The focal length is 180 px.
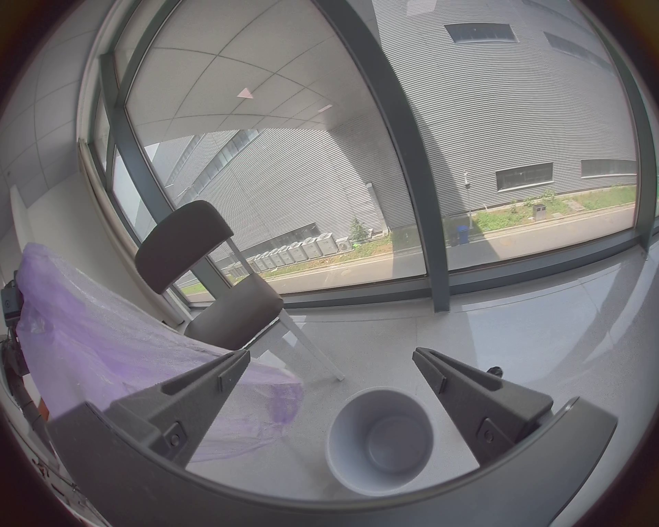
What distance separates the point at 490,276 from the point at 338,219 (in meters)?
0.684

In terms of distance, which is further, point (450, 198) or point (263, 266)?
point (263, 266)

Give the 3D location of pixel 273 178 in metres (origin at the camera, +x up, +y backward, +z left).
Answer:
(0.367, -0.698, 0.240)

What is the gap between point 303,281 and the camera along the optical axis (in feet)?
3.393

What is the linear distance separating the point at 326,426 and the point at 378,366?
0.287 m

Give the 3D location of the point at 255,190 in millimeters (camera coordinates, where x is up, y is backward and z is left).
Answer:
(344, -758, 343)

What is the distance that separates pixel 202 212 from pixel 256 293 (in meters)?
0.385

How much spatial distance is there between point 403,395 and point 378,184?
0.634m

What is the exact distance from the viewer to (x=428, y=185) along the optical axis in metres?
0.402

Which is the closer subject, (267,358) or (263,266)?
(267,358)

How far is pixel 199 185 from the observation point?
0.834 meters

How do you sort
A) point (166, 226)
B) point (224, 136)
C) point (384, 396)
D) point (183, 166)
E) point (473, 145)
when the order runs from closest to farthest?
1. point (384, 396)
2. point (473, 145)
3. point (166, 226)
4. point (224, 136)
5. point (183, 166)

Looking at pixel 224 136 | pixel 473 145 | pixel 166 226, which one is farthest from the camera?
pixel 224 136

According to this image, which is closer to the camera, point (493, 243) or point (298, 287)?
point (493, 243)

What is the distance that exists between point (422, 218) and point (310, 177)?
1.459ft

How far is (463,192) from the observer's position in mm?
504

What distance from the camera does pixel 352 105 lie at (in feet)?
1.484

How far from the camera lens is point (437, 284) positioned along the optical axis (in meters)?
0.571

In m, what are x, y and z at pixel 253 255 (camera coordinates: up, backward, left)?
(0.051, -1.037, 0.462)

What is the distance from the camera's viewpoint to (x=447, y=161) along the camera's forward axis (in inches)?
18.26

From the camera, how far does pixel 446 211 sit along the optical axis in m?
0.565

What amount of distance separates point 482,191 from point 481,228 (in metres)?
0.148

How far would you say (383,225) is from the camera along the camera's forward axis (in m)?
0.689
